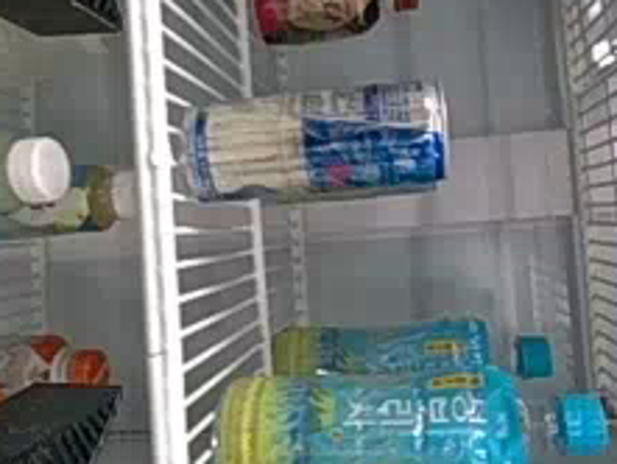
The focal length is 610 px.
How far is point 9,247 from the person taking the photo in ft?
2.09

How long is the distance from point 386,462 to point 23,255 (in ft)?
1.60

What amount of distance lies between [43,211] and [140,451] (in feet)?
0.85

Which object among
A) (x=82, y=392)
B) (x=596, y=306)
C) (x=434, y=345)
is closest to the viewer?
(x=82, y=392)

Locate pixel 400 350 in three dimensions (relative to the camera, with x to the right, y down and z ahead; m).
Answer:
(0.067, 0.085, 0.438)

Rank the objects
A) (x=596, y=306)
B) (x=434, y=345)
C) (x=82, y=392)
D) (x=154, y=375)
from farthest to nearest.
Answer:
1. (x=596, y=306)
2. (x=434, y=345)
3. (x=154, y=375)
4. (x=82, y=392)

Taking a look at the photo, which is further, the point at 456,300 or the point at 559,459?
the point at 456,300

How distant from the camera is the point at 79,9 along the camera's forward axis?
157 millimetres

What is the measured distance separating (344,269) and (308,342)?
18.1 cm

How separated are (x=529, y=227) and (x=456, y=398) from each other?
0.33 meters

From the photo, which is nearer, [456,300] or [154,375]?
[154,375]

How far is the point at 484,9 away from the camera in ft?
1.95

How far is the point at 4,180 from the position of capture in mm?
364

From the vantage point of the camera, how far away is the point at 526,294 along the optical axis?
59.9 cm

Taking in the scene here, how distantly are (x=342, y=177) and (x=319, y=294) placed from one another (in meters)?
0.35

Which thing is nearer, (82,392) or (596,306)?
(82,392)

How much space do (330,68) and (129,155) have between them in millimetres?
237

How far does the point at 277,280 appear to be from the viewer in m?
0.57

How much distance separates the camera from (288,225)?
23.74 inches

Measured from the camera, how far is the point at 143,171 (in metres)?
0.28

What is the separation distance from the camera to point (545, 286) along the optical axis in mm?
595

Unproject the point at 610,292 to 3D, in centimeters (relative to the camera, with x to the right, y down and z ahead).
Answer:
(27.5, 5.5, 53.9)

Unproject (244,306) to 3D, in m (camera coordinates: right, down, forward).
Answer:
(-0.043, 0.050, 0.419)
